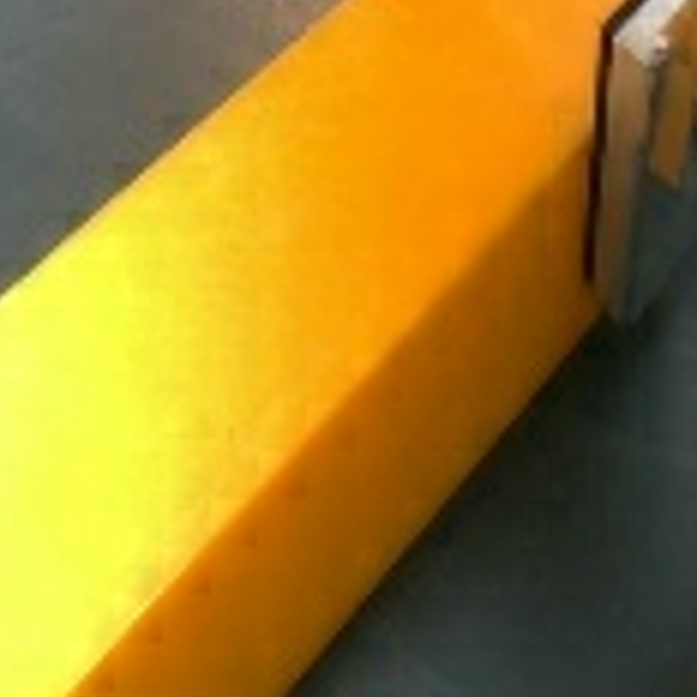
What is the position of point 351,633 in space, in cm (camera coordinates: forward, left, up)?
(13.0, -0.1, -2.9)

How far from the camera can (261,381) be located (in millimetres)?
102

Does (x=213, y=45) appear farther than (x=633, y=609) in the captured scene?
Yes

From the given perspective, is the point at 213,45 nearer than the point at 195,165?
No

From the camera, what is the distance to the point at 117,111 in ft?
0.59

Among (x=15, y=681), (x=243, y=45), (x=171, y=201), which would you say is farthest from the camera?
(x=243, y=45)

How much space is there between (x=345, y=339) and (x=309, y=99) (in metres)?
0.03

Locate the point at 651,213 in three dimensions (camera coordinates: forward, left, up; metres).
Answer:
(0.113, -0.038, 0.013)

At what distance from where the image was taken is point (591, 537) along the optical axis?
0.429ft

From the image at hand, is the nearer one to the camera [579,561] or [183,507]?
[183,507]

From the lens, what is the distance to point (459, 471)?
0.423 ft

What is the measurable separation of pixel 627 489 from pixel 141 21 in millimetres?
116

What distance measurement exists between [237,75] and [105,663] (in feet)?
0.35

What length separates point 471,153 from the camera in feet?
0.37

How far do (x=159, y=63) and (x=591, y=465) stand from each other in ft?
0.33

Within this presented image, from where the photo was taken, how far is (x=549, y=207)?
0.11 m

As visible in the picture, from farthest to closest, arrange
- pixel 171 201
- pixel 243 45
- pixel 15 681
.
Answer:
pixel 243 45
pixel 171 201
pixel 15 681

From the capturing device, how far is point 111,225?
11.4 centimetres

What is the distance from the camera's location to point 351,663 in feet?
0.42

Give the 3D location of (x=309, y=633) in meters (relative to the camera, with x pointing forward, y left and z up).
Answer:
(0.119, 0.005, -0.027)

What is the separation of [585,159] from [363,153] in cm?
2.7

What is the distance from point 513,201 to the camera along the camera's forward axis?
0.11 meters
